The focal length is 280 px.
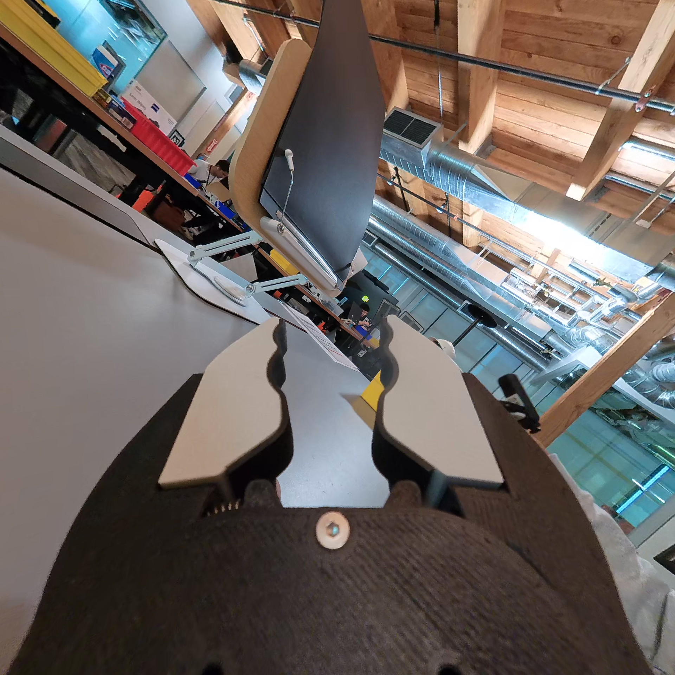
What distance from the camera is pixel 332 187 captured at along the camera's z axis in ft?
1.522

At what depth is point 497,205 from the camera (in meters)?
2.785

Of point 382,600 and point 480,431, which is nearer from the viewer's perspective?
point 382,600

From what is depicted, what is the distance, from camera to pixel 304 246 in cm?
43.8

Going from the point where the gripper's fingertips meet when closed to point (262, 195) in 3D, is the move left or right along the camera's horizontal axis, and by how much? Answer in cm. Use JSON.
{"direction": "left", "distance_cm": 8.8}

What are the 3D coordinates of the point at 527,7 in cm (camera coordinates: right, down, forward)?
(144.2, -250.8, 215.3)

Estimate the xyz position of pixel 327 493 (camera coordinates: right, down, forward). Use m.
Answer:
(-0.008, 0.127, 0.231)

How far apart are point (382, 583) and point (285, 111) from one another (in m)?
0.438

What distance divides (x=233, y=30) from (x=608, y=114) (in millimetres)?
6034

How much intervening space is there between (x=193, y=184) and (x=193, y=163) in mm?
1259

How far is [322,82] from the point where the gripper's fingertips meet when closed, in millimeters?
421

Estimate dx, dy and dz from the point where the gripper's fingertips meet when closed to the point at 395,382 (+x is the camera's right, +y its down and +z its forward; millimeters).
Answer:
(19, 23, -57)

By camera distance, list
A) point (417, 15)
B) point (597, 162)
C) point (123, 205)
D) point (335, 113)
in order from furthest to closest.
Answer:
point (417, 15), point (597, 162), point (123, 205), point (335, 113)

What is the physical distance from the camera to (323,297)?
3.462 meters

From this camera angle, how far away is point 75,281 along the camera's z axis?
211 mm

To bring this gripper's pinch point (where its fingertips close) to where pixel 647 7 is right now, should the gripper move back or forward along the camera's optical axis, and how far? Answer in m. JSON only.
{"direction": "forward", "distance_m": 1.604}

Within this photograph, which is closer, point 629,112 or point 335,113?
point 335,113

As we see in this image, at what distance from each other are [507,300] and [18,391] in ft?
18.496

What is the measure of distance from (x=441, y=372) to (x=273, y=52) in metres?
6.478

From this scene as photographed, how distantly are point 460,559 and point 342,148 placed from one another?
55.0cm

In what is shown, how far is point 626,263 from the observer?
2.247 meters

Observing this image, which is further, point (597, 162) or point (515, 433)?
point (597, 162)

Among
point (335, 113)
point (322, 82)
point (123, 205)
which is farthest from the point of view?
point (123, 205)

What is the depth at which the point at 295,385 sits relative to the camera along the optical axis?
0.386 metres

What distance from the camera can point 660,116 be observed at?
6.868 ft

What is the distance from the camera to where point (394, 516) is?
0.052 metres

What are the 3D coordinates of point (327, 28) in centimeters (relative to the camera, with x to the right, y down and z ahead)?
(-1.3, -41.5, 38.0)
